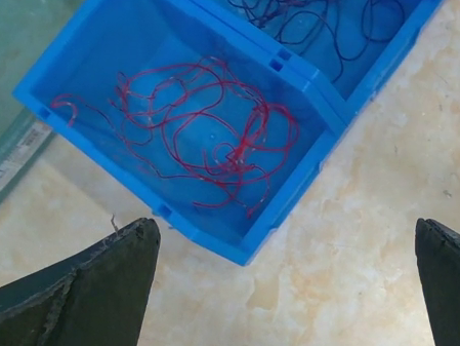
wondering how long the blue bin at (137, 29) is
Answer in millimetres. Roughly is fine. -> 247
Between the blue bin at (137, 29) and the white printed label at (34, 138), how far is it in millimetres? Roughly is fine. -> 145
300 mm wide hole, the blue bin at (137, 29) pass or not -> yes
